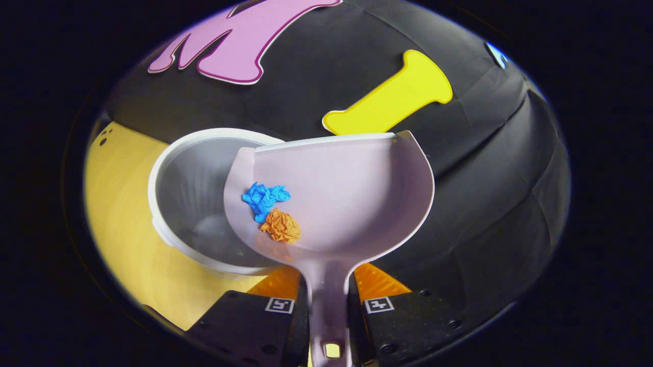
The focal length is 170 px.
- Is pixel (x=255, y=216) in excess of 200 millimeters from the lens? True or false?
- False.
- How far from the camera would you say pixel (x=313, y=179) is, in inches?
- 6.4 inches.
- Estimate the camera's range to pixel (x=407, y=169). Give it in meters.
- 0.148 meters.
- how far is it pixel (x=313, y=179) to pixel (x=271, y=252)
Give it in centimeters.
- 8.8 centimeters.
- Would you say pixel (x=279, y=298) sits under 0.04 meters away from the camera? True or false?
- False.
